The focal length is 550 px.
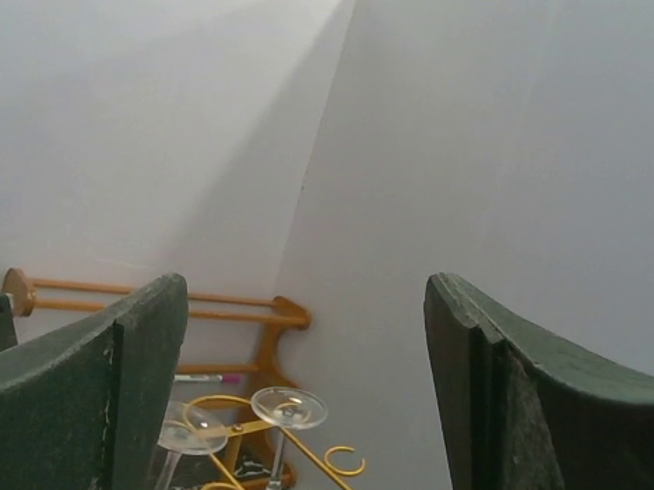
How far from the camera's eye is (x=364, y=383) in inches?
36.93

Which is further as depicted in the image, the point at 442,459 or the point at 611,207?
the point at 442,459

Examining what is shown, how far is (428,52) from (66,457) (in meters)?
0.93

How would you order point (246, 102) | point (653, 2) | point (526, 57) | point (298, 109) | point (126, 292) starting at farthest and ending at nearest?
point (298, 109)
point (246, 102)
point (126, 292)
point (526, 57)
point (653, 2)

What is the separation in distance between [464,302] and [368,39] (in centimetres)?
97.1

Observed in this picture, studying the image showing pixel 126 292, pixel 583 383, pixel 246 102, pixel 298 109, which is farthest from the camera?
pixel 298 109

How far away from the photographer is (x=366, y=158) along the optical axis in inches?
38.61

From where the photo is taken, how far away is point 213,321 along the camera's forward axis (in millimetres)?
1009

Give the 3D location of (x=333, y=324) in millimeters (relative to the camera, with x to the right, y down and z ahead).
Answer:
(12, 142, 994)

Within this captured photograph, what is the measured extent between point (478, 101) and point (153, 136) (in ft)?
1.67

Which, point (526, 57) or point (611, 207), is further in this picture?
point (526, 57)

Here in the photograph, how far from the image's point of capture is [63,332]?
99 millimetres

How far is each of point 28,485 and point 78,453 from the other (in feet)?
0.05

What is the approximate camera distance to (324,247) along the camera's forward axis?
1026mm

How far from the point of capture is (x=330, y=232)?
3.343 feet

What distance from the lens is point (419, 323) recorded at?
0.88m

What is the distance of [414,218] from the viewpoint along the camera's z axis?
2.967 ft

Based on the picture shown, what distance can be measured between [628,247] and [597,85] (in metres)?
0.23

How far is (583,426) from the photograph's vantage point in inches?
2.47

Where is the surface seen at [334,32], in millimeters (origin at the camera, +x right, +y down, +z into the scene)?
(15, -400, 1016)

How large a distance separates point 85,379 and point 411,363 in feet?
2.72

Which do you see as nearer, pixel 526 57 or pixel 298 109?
pixel 526 57

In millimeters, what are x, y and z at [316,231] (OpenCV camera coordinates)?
(-19, -27, 1043)
